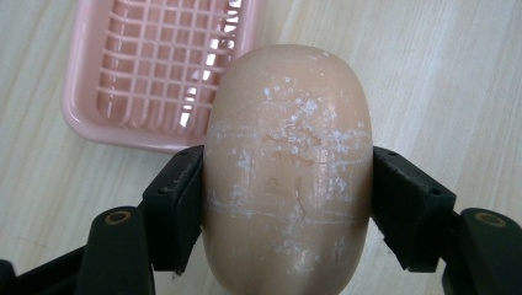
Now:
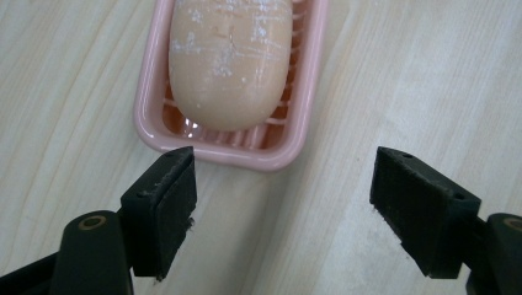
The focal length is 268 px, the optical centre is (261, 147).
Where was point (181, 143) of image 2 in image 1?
[117, 132]
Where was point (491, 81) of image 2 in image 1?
[441, 56]
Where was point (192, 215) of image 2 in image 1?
hidden
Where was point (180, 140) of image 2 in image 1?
[116, 129]
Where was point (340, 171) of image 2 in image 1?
hidden
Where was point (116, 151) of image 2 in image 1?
[57, 146]
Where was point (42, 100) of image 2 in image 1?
out of view
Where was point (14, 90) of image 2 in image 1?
out of view
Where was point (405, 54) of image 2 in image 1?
[355, 31]
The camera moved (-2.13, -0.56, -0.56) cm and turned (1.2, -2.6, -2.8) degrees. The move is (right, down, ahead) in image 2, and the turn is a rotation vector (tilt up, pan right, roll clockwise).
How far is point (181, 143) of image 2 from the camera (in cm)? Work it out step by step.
In image 1: (117, 132)
Lens distortion: small
With the camera's turn undone = (117, 132) rotated by (-1.2, 2.6, 2.8) degrees = (133, 131)
Disparity in x = 133 - 181 = -48 px
Pixels from centre = 133 - 261 = -128 px
Depth = (focal length × move right - pixels from centre × move ahead) / disparity = (268 × (-2.13) - (-128) × (-0.56)) / (-48) = (-570.84 - 71.68) / (-48) = -642.52 / (-48) = 13.4 cm
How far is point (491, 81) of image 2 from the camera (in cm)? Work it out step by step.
In image 1: (441, 56)
Lens distortion: small
With the camera's turn undone = (441, 56) rotated by (-1.2, 2.6, 2.8) degrees = (462, 69)
Disparity in x = 462 - 491 = -29 px
Pixels from centre = 462 - 261 = 201 px
Depth = (focal length × move right - pixels from centre × move ahead) / disparity = (268 × (-2.13) - 201 × (-0.56)) / (-29) = (-570.84 - (-112.56)) / (-29) = -458.28 / (-29) = 15.8 cm
